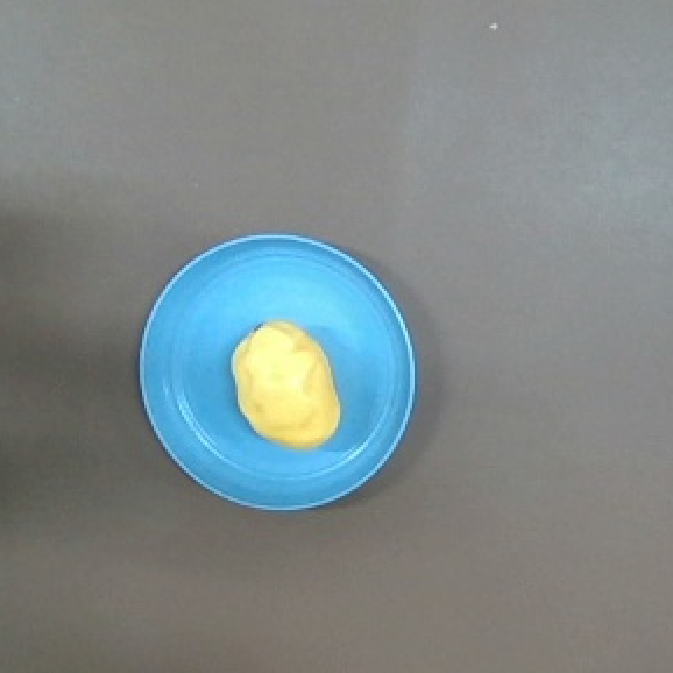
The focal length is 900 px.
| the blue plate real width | 197 mm |
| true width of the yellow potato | 64 mm |
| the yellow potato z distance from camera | 607 mm |
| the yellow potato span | 90 mm |
